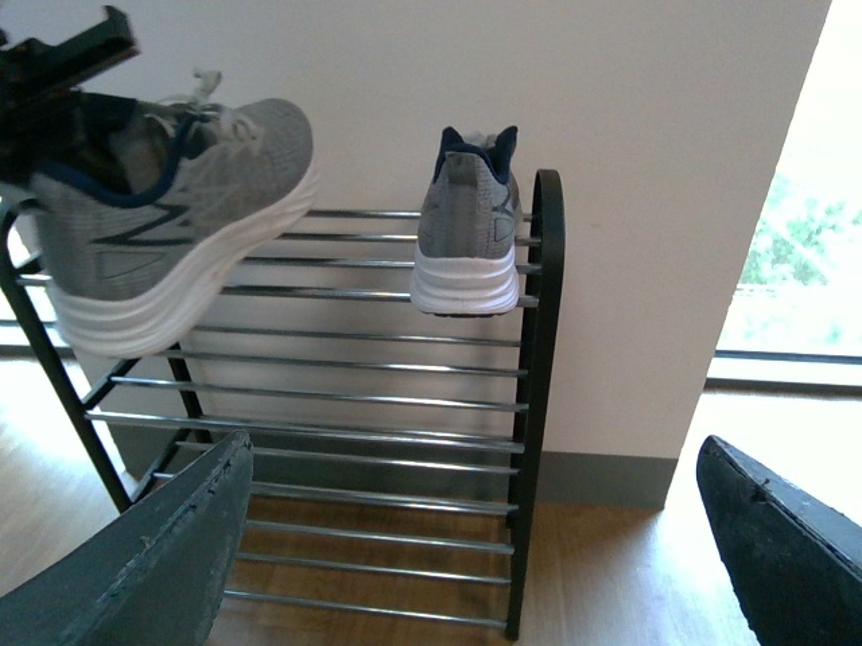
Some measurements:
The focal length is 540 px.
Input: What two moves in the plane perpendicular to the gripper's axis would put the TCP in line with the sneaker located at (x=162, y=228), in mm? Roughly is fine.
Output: 162 mm left; 32 mm down
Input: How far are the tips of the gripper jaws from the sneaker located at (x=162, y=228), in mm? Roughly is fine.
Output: about 271 mm
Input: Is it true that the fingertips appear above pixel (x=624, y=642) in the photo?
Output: yes
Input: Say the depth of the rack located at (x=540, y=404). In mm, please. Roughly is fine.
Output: about 487 mm
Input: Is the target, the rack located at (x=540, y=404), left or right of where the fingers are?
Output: right
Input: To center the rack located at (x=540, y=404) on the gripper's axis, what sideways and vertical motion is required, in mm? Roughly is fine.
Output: 90 mm right; 233 mm down
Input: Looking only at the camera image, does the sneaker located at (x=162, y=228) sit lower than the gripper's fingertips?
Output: no
